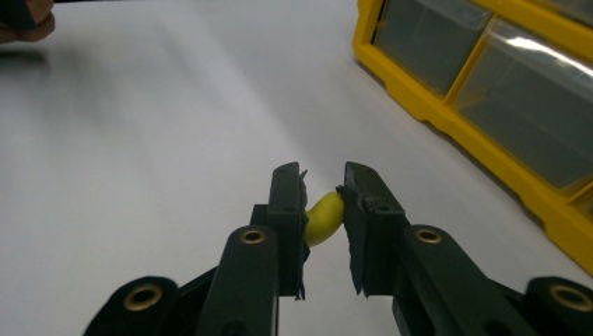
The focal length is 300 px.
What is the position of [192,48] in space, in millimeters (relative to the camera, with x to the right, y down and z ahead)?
(-115, -134, 337)

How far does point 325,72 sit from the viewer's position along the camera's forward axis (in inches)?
13.30

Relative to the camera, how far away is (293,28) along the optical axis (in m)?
0.40

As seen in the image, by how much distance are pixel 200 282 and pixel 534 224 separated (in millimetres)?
261

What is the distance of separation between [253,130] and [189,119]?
0.06 meters

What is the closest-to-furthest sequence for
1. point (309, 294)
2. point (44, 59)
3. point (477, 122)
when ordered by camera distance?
1. point (309, 294)
2. point (477, 122)
3. point (44, 59)

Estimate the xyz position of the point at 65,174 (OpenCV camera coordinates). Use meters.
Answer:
(-0.161, 0.004, 0.210)

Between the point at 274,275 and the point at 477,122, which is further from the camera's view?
the point at 477,122

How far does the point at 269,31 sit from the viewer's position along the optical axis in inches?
15.19

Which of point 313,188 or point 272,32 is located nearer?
point 313,188

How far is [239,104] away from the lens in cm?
28.3

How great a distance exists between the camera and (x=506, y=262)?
206 millimetres

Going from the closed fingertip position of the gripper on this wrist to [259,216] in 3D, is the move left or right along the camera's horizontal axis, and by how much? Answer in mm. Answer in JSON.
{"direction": "left", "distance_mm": 19}

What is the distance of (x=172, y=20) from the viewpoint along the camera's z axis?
373mm

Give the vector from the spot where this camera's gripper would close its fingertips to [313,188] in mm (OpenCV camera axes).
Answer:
(5, 6, 115)

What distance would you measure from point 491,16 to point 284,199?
233 millimetres

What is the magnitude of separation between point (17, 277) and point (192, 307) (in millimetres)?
166

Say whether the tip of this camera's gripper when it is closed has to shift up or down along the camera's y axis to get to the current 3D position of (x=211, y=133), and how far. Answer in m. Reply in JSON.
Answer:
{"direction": "up", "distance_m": 0.038}

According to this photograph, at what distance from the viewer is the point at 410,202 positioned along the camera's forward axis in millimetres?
230

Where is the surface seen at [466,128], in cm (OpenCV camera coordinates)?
(14.7, -3.5, 26.0)

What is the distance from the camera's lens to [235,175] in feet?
0.74

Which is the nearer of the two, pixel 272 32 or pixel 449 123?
pixel 449 123

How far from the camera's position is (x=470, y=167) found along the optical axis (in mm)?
263

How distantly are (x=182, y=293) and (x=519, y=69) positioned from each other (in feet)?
0.84

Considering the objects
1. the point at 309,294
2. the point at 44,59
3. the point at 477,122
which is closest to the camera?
the point at 309,294

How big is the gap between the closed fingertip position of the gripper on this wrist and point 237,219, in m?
0.11

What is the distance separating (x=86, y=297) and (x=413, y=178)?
0.767 feet
